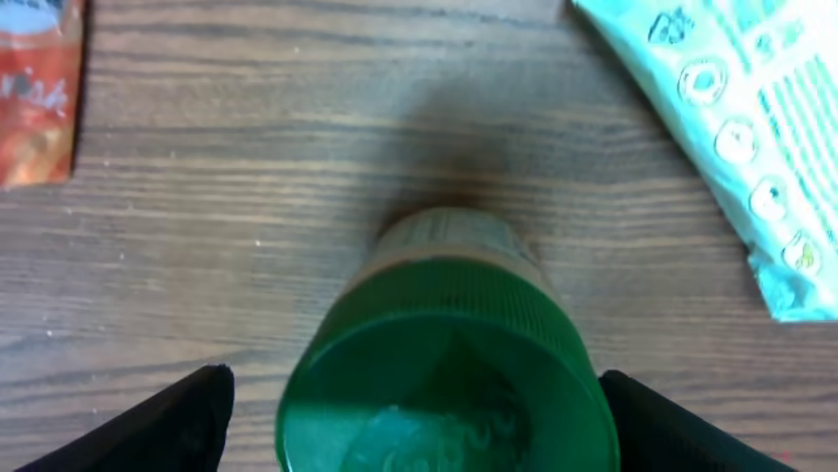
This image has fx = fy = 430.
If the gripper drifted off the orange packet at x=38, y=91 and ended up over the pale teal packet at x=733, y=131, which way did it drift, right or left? right
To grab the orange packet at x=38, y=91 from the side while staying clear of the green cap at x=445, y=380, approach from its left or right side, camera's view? left
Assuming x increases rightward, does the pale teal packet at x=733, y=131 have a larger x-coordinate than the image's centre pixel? yes
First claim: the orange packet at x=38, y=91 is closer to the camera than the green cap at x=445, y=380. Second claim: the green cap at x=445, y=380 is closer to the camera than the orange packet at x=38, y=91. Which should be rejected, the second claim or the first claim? the first claim
